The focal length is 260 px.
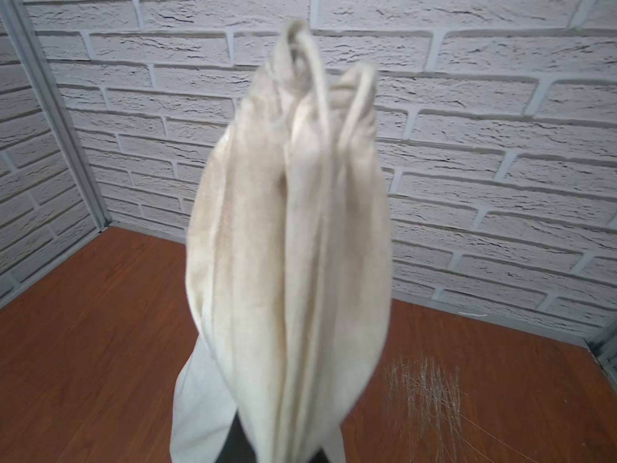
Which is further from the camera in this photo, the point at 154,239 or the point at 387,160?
the point at 154,239

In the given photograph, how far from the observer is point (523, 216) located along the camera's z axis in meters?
0.494

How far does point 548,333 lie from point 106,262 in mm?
970

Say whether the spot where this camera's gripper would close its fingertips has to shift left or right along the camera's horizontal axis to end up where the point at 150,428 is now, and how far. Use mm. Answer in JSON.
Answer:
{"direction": "left", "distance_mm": 217}

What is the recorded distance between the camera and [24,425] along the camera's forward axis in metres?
0.328

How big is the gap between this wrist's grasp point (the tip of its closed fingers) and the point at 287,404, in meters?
0.042

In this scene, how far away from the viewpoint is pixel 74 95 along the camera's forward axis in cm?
53.1

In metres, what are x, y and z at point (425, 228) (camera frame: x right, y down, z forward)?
(0.221, -0.007, 0.540)

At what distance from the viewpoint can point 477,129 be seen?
1.415 feet

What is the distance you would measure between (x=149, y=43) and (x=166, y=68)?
0.153ft

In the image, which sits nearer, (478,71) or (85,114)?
(478,71)

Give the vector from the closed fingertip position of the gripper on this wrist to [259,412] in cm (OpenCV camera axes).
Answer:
(0.2, -1.3, -3.9)

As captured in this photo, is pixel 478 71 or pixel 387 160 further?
pixel 387 160

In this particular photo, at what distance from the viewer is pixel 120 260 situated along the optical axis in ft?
1.942

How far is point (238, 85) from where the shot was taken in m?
0.454

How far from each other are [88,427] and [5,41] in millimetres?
704

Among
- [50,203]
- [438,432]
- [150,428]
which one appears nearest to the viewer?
[150,428]

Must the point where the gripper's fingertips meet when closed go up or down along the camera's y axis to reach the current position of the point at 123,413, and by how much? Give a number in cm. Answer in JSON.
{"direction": "down", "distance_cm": 20.8}

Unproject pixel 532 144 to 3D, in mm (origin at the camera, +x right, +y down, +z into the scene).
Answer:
(324, -120, 431)

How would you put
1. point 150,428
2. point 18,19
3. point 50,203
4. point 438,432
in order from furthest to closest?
1. point 50,203
2. point 18,19
3. point 438,432
4. point 150,428

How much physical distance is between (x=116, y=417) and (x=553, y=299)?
2.577 ft

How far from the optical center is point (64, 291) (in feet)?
1.654

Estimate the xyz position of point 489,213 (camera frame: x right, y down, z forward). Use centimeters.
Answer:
(31.1, -3.0, 50.2)

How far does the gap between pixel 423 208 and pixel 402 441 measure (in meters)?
0.352

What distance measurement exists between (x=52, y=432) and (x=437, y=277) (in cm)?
71.2

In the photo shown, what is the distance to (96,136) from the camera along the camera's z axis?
57.7cm

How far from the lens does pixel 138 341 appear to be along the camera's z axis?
44.7 centimetres
